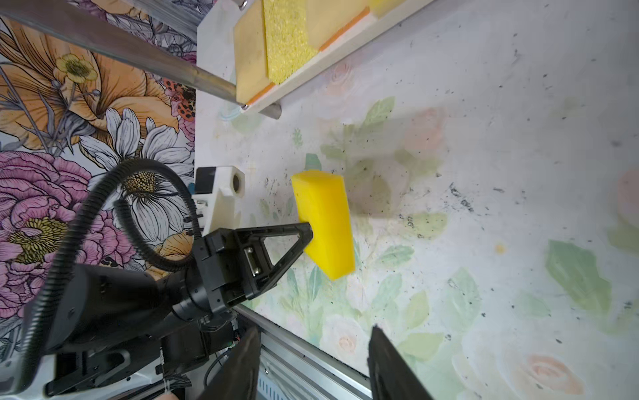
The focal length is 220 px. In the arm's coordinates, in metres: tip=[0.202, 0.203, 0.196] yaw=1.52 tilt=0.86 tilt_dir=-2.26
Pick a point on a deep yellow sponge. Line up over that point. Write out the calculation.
Deep yellow sponge: pixel (318, 188)
Where the gripper would land: (438, 262)
Error right in the image: about -0.070 m
Error up in the image: about 0.069 m
Image right, in the arm's axes = (cos(yaw), sin(yaw)) = (cos(1.52), sin(1.52)) = (0.051, 0.999)
Image up, in the arm's axes = (-sin(yaw), cos(yaw)) = (-0.999, 0.051)
Move = error right * image right + error up * image up = -0.070 * (0.051, 0.999) + 0.069 * (-0.999, 0.051) = (-0.073, -0.066) m
Goal = tip + move = (0.202, 0.203) + (-0.073, -0.066) = (0.129, 0.137) m
Length of the move = sqrt((-0.073)^2 + (-0.066)^2) = 0.098 m
Lined up before the move (within 0.02 m)? 0.098 >= 0.02, so no
